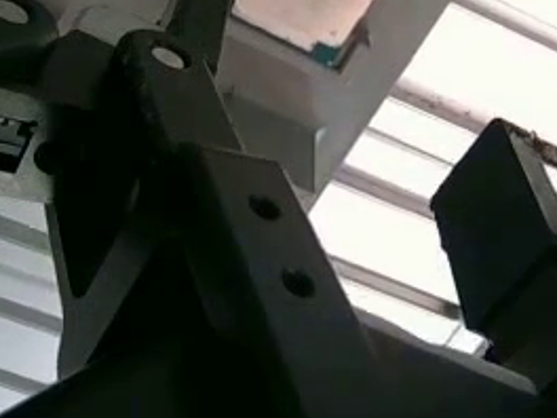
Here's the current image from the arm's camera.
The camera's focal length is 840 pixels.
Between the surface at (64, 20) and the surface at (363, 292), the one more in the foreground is the surface at (64, 20).
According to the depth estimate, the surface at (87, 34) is 12 centimeters from the camera.
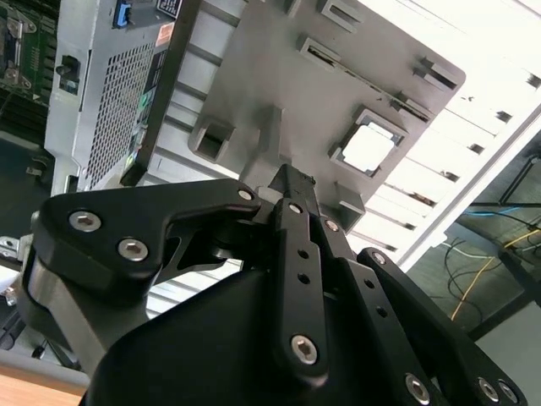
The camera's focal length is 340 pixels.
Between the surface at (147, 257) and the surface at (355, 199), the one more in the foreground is the surface at (147, 257).
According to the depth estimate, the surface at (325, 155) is 37 centimeters from the camera.
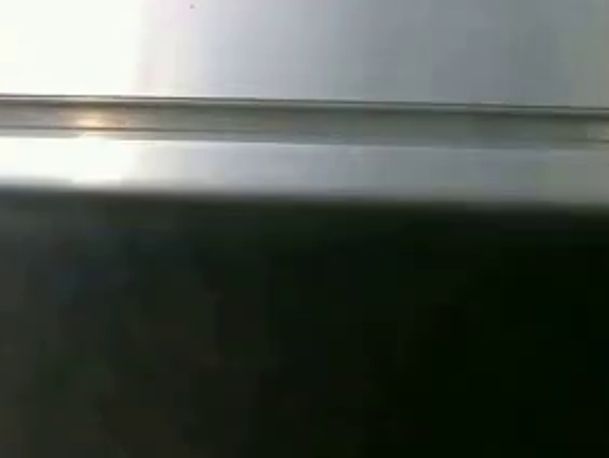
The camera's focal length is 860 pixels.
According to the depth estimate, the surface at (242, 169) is 19 centimeters from the camera.
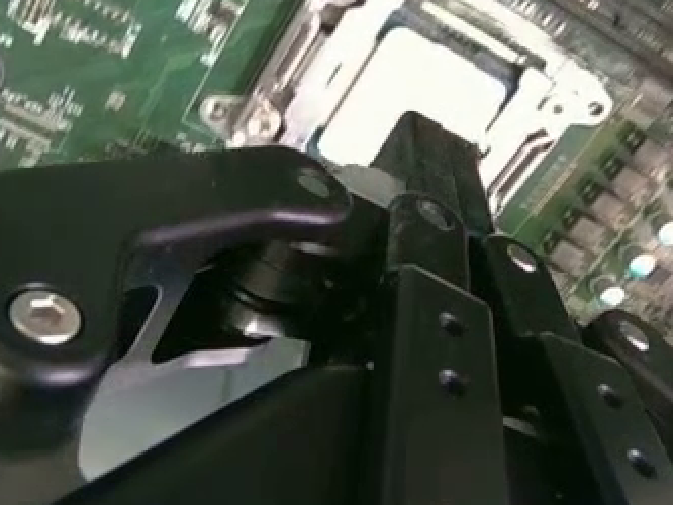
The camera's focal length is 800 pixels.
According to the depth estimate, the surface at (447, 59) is 21 centimeters from the camera.
